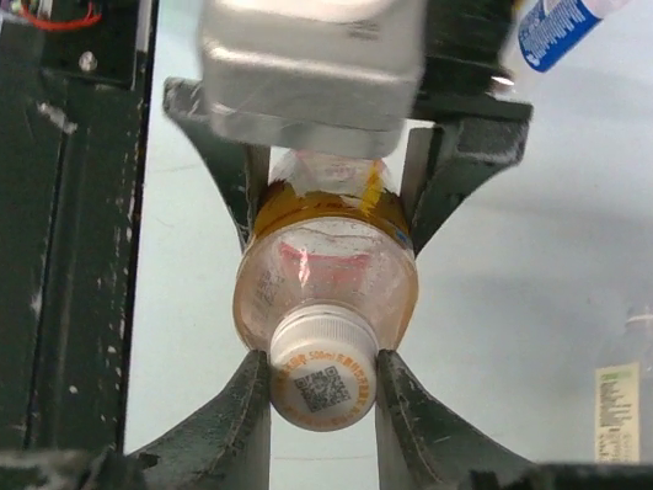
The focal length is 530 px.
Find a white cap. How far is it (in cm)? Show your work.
Position in the image: (325, 341)
Endpoints: (324, 304), (324, 430)
Size in the image = 430 - 304 = 126 px
Physical size: about 3.3 cm
Distance from the camera = focal length * physical size / size in the image = 530 * 3.3 / 126 = 13.9 cm
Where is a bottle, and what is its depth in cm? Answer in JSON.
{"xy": [325, 296], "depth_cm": 15.7}
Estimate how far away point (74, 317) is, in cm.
39.8
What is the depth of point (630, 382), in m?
0.481
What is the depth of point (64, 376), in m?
0.386
